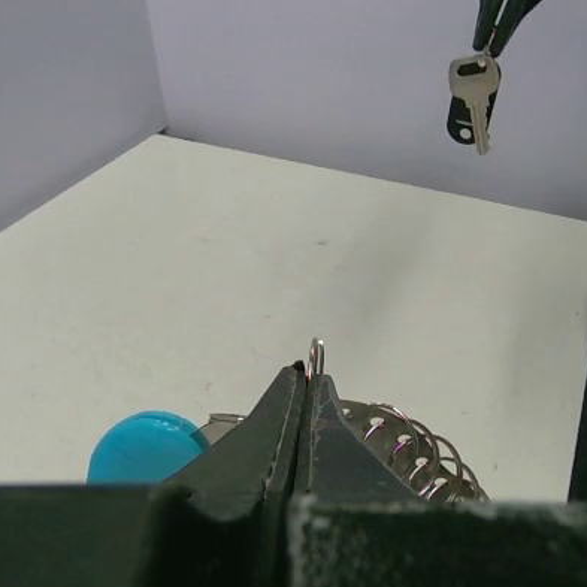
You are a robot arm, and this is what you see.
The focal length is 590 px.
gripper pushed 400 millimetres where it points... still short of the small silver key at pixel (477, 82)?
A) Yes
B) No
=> B) No
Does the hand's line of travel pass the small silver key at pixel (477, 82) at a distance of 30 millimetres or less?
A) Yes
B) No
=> B) No
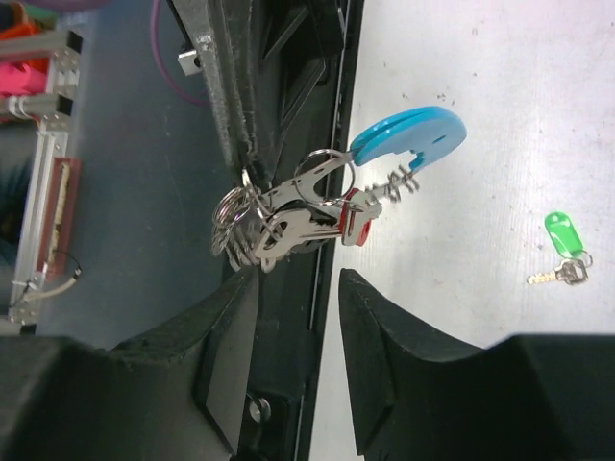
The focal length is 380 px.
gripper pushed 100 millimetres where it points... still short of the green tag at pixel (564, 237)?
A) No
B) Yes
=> B) Yes
